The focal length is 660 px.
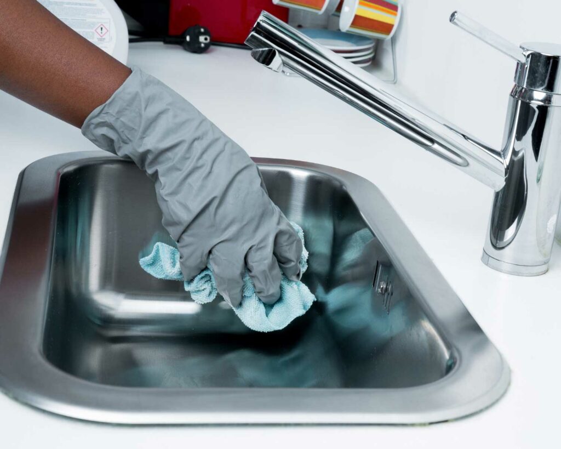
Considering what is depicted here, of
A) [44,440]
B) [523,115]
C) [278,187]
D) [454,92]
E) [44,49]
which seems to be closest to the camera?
[44,440]

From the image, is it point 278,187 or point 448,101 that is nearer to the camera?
point 278,187

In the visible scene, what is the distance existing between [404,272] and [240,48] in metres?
1.07

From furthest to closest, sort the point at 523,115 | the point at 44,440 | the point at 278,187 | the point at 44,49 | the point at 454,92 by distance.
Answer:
the point at 454,92, the point at 278,187, the point at 44,49, the point at 523,115, the point at 44,440

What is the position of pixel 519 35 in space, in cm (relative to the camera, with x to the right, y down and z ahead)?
(34, -27, 94)

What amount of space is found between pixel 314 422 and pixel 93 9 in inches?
40.0

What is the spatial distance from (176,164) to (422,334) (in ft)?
1.10

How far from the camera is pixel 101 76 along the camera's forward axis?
0.78 metres

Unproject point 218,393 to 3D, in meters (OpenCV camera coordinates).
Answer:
(-0.04, 0.12, 0.48)

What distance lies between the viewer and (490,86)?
1021mm

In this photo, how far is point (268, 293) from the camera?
0.76 m

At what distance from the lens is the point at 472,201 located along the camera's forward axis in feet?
2.94

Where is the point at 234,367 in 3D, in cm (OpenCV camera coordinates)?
(-6, 17, 81)

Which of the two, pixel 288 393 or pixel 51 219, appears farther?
pixel 51 219

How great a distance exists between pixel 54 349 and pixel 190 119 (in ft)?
1.00

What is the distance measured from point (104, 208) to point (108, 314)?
0.15 meters

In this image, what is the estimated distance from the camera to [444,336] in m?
0.59

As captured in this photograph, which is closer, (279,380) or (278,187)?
(279,380)

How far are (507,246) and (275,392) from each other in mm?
333

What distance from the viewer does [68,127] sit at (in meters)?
1.04

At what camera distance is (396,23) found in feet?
4.53

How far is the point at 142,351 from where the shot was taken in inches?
32.9

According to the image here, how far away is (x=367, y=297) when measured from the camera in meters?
0.79
